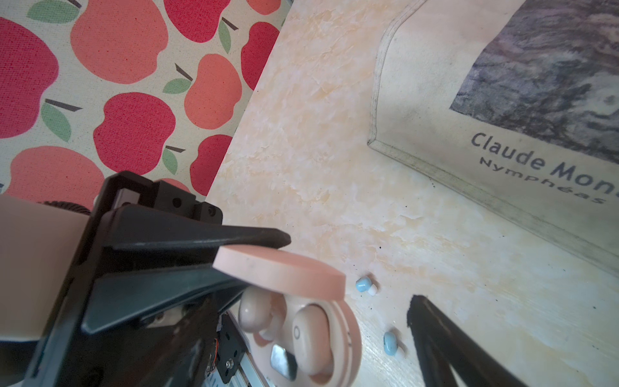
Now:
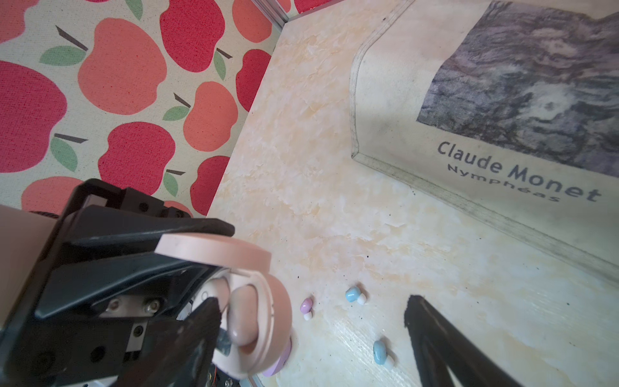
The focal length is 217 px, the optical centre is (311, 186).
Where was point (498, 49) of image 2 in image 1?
[550, 33]
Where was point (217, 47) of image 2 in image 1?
[222, 17]
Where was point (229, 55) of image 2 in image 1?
[235, 27]
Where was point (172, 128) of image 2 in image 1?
[172, 102]
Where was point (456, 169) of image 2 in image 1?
[490, 163]
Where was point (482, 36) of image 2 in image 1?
[530, 19]
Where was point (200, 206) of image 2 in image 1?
[199, 186]
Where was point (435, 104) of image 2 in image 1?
[473, 91]
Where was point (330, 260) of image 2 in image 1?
[339, 249]
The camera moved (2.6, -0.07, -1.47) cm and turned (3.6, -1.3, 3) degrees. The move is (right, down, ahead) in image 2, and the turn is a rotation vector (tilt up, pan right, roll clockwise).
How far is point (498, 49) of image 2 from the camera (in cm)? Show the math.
Match in image 1: (550, 33)
Lens distortion: small, but non-square pixels can throw off triangulation
Depth: about 18.9 cm
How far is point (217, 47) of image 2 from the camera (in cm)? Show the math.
Match in image 1: (222, 17)
Lens distortion: small, but non-square pixels can throw off triangulation
Depth: about 60.1 cm
